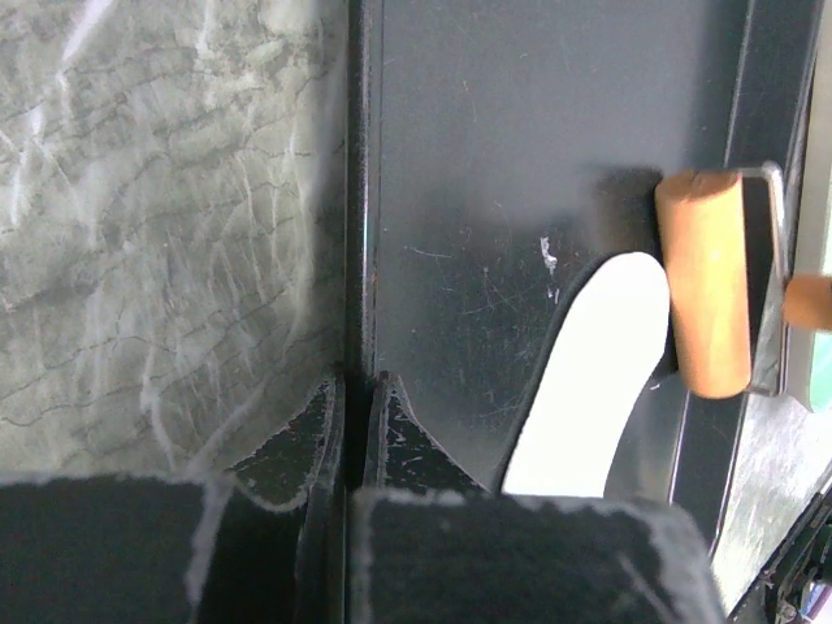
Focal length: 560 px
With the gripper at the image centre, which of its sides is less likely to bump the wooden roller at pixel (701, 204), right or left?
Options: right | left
left
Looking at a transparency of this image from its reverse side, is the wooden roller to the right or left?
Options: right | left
left
